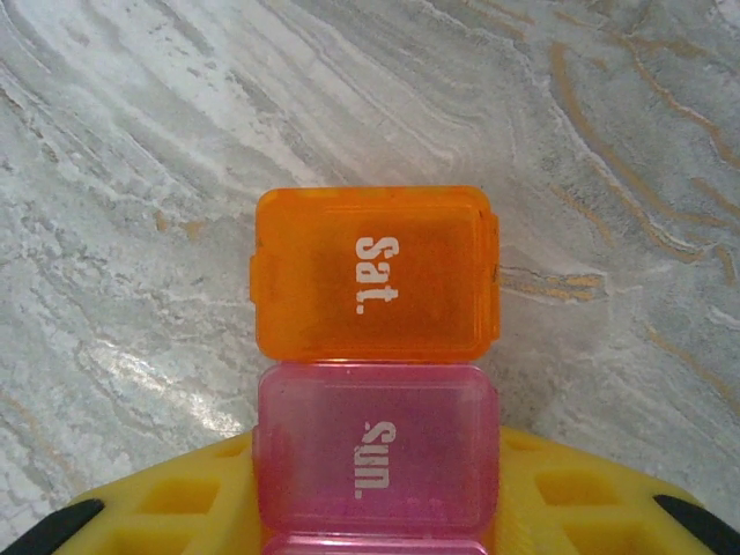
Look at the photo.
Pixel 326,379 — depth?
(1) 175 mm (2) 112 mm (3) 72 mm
(3) 72 mm
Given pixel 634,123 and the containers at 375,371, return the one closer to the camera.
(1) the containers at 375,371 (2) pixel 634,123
(1) the containers at 375,371
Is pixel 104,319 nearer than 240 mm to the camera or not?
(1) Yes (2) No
(1) Yes
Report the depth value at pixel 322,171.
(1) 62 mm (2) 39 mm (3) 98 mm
(3) 98 mm
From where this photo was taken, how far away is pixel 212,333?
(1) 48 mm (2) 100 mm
(2) 100 mm
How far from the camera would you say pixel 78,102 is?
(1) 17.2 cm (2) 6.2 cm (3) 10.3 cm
(3) 10.3 cm
